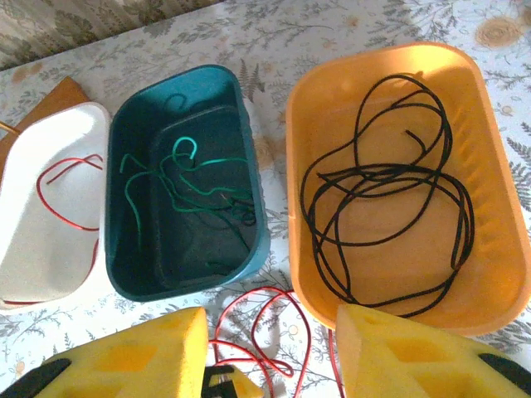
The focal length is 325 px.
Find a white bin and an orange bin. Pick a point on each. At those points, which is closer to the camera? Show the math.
White bin: at (33, 249), depth ≈ 39.7 cm
Orange bin: at (498, 207), depth ≈ 23.9 cm
Compare the depths: 23.9 < 39.7
Closer: orange bin
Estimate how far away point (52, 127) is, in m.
0.431
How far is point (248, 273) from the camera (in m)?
0.294
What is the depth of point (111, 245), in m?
0.321
